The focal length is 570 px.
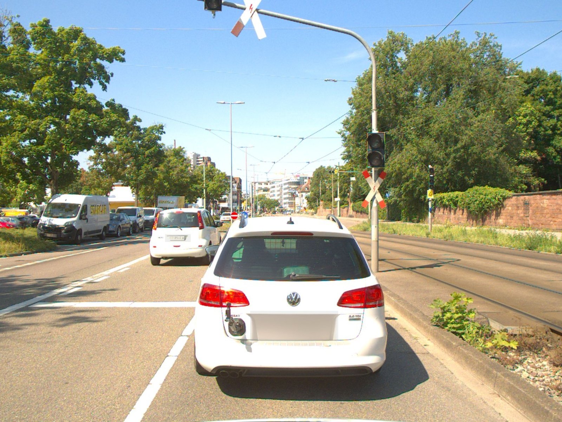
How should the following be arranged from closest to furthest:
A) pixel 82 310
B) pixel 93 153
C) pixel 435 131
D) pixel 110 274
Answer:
pixel 82 310 → pixel 110 274 → pixel 93 153 → pixel 435 131

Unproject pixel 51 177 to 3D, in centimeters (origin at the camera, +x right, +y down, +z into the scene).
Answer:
(-1435, -197, 3545)

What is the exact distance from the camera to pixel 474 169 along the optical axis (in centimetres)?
5030

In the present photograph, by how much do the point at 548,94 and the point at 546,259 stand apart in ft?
230

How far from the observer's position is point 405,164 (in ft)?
169

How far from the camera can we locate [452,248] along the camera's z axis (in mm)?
20238

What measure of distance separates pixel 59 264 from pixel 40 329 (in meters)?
9.85

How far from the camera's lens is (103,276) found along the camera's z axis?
42.9 feet

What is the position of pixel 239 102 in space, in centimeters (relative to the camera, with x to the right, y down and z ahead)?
(-347, -870, 4776)

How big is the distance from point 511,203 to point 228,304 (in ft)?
109

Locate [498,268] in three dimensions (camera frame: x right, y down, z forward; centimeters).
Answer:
(495, 125, 1293)

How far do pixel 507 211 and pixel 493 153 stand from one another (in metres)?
18.0

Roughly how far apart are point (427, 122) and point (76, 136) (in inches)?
1309

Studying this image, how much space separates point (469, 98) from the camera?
54.7 meters

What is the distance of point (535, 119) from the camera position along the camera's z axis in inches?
2974

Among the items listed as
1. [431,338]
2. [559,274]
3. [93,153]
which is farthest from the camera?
[93,153]

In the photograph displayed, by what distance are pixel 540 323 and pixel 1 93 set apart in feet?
77.0

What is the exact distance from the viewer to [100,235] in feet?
109

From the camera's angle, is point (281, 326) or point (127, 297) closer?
point (281, 326)

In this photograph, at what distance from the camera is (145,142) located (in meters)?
54.2

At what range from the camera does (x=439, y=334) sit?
673 cm

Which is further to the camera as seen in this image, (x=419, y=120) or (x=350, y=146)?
(x=350, y=146)

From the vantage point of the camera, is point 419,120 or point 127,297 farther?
point 419,120
